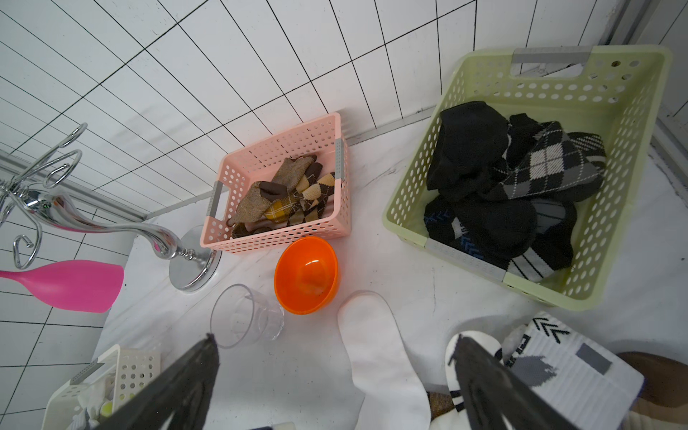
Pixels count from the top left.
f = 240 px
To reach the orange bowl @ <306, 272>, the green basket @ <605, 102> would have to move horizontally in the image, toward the left.
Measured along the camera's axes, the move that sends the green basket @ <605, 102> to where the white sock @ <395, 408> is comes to 281 millimeters left, 363 millimeters down and 16 millimeters back.
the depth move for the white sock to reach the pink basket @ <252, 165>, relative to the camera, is farther
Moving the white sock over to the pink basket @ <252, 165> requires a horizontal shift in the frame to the left.
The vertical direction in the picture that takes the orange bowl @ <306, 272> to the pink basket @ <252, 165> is up.
